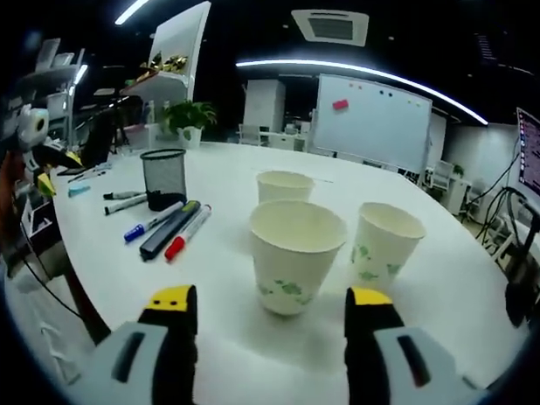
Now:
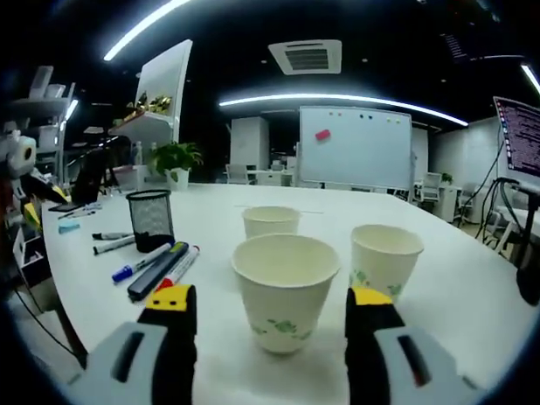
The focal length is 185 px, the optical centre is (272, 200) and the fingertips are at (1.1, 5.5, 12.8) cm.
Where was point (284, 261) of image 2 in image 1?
[295, 227]
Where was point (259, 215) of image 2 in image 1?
[272, 179]
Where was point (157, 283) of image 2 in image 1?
[169, 242]
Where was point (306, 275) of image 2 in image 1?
[314, 242]
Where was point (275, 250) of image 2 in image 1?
[288, 215]
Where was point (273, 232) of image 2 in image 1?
[286, 197]
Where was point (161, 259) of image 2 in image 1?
[173, 217]
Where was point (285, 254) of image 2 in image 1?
[296, 219]
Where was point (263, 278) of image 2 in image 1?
[274, 240]
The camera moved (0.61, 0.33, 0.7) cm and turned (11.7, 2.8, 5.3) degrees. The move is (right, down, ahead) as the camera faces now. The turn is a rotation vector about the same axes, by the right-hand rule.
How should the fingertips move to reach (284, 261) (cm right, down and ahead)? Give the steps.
In image 1: (295, 227)
Lens distortion: small
With the camera's turn undone = (295, 227) rotated by (-11.7, -2.8, -5.3) degrees = (291, 265)
Disparity in x = 291 - 284 = 7 px, too small to triangulate
Depth by eye ~ 14.6 cm
Right of the camera ~ 1.0 cm
Down from the camera ~ 5.1 cm
From the fingertips = (right, down, depth) - fingertips = (1.0, 5.1, 14.6) - (1.1, 5.5, 12.8) = (-0.1, -0.4, 1.8) cm
Is that point where the fingertips would close? no
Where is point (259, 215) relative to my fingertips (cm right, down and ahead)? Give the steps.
In image 1: (272, 179)
Lens distortion: small
With the camera's turn undone = (272, 179) rotated by (-11.7, -2.8, -5.3) degrees = (263, 217)
Disparity in x = 263 - 259 = 4 px, too small to triangulate
Depth by eye ~ 24.3 cm
Right of the camera = (x - centre x) * depth / focal length = (259 - 272) * 24.3 / 185 = -1.7 cm
Down from the camera = (y - centre y) * depth / focal length = (215 - 200) * 24.3 / 185 = 2.0 cm
From the fingertips = (right, down, depth) - fingertips = (-1.7, 2.0, 24.3) - (1.1, 5.5, 12.8) = (-2.8, -3.5, 11.5) cm
Is that point where the fingertips would close? no
